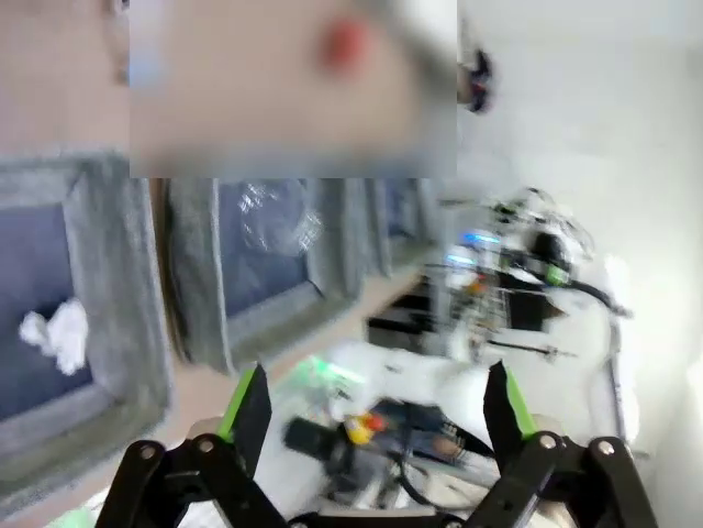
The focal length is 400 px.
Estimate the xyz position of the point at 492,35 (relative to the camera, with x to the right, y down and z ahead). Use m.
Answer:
(1.182, -2.016, 2.896)

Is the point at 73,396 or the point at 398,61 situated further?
the point at 398,61

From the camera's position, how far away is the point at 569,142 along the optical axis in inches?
113.79

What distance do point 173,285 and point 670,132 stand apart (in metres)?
3.673

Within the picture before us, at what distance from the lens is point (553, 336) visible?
322.1 cm

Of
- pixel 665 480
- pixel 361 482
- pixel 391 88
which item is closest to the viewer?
pixel 391 88

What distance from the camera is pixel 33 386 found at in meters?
0.243

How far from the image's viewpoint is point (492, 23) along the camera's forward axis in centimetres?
283.7

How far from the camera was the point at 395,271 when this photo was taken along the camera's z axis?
730 mm

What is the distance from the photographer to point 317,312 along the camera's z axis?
21.98 inches

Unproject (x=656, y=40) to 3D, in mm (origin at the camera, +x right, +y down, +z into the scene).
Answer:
(2542, -1939, 2250)

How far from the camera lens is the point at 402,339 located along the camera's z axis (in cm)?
259.7

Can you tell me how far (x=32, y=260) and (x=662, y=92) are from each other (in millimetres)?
3839

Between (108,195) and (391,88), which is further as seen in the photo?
(391,88)

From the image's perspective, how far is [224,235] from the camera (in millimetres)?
436

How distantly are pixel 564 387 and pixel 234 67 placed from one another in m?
3.774

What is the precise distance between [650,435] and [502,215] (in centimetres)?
310.7

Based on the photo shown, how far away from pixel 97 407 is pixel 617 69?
12.304 feet

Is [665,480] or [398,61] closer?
[398,61]

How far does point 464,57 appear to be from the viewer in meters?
2.009

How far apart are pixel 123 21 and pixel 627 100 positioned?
11.734ft

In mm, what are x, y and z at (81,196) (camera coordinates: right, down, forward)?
(-225, -60, 271)

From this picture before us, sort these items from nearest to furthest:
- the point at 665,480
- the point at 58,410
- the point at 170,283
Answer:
the point at 58,410 → the point at 170,283 → the point at 665,480
